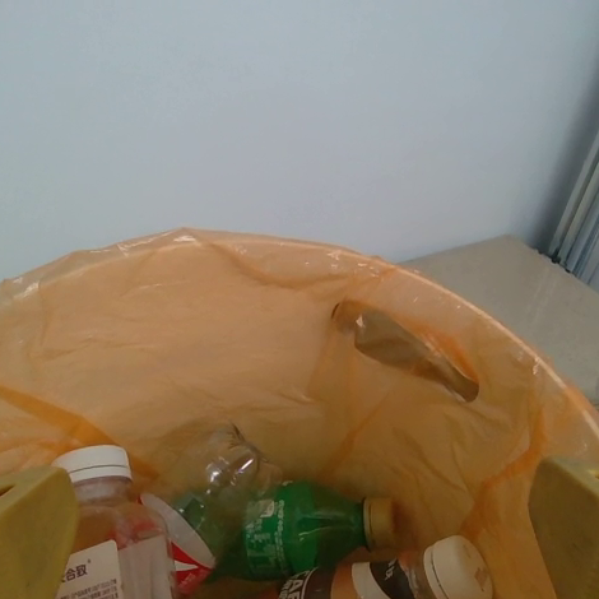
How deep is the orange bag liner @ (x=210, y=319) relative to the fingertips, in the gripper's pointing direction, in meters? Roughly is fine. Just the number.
0.18

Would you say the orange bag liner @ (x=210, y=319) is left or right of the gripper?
left

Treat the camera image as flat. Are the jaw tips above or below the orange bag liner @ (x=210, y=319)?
below

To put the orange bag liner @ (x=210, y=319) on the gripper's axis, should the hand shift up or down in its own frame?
down

